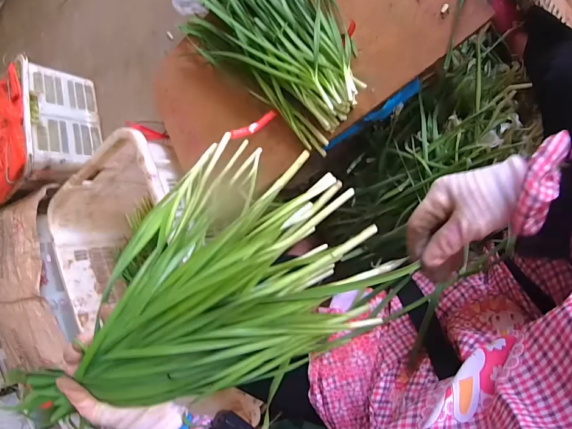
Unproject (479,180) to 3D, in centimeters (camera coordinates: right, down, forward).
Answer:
(17.1, -2.4, 29.9)

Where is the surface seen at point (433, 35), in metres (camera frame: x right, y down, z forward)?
(0.228, -0.254, 0.480)

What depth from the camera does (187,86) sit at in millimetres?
707

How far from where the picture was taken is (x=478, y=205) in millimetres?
292

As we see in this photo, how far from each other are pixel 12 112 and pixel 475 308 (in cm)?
127.5

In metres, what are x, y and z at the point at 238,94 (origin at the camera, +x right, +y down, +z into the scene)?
(-0.082, -0.212, 0.637)

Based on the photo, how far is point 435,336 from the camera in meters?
0.485

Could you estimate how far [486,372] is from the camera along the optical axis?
0.931 feet

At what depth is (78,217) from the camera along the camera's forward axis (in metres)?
0.942

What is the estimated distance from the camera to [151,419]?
0.315m

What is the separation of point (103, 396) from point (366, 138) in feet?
1.931

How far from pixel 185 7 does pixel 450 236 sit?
758 millimetres

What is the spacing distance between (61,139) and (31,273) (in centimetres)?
47.8

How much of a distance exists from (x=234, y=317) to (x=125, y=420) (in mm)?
161

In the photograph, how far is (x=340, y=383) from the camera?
457mm

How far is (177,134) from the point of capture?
717 mm

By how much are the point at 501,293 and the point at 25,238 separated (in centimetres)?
124.7

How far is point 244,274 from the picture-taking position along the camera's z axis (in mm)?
319
